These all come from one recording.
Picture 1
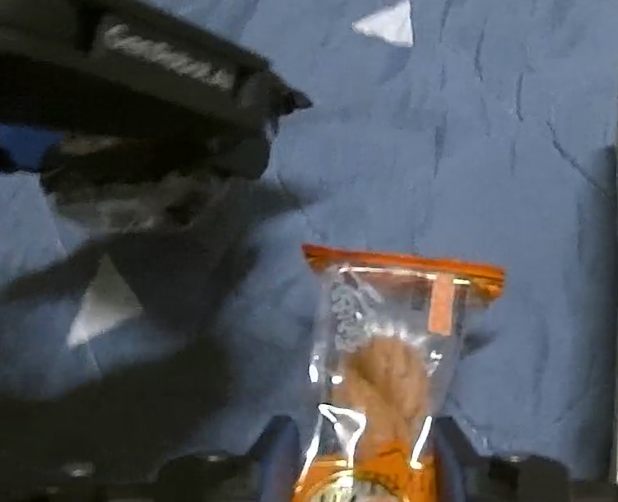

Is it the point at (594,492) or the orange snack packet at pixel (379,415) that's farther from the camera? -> orange snack packet at pixel (379,415)
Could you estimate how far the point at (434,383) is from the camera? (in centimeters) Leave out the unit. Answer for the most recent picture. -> 14.7
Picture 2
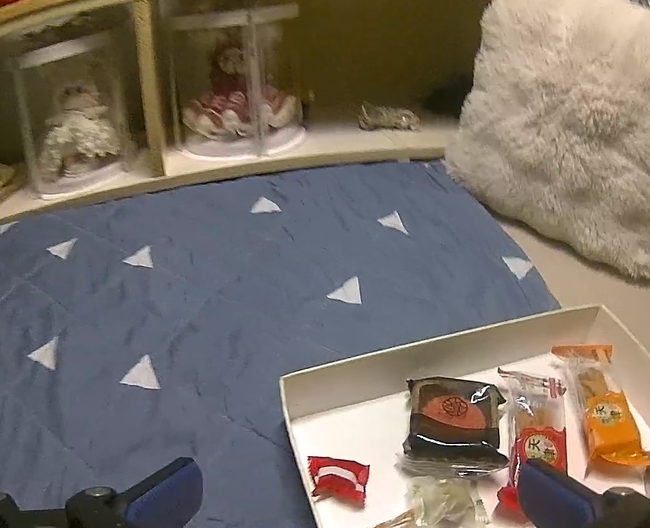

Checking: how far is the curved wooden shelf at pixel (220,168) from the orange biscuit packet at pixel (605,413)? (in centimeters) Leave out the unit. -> 54.7
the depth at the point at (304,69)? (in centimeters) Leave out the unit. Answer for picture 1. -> 29.6
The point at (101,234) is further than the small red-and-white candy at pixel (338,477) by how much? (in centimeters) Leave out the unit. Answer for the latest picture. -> 22.6
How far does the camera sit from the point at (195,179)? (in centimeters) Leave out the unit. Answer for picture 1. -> 16.2
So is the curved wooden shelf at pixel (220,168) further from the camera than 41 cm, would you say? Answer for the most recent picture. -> yes
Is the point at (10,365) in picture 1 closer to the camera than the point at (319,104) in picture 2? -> yes
